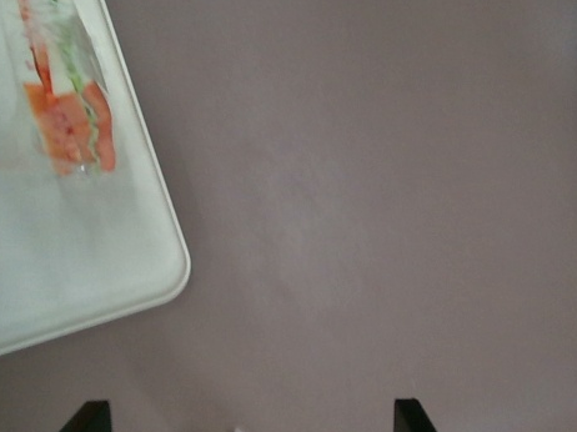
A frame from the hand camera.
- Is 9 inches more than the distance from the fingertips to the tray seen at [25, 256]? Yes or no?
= No
